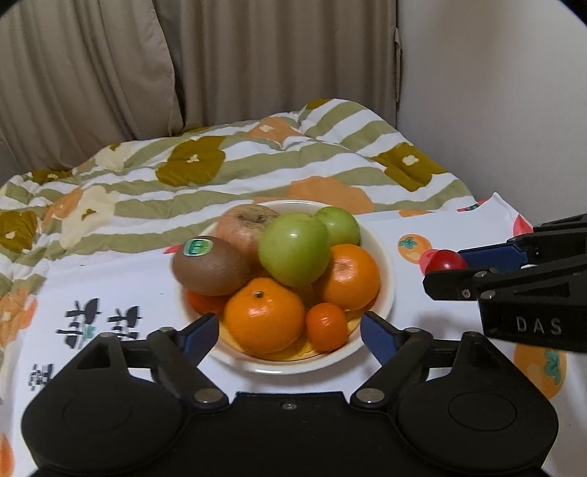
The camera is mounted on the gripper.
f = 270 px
The point at (449, 271) is at a depth of 13.7 cm.
In the comparison between the point at (425, 191) and the point at (262, 280), the closer to the camera is the point at (262, 280).
Seen from the camera, the point at (456, 50) lies at a depth of 63.9 cm.
A straight line from the point at (251, 124) to the point at (493, 83) would be 99.1 cm long.
As far as I can tell, the point at (493, 83) is 55.6 cm from the camera.
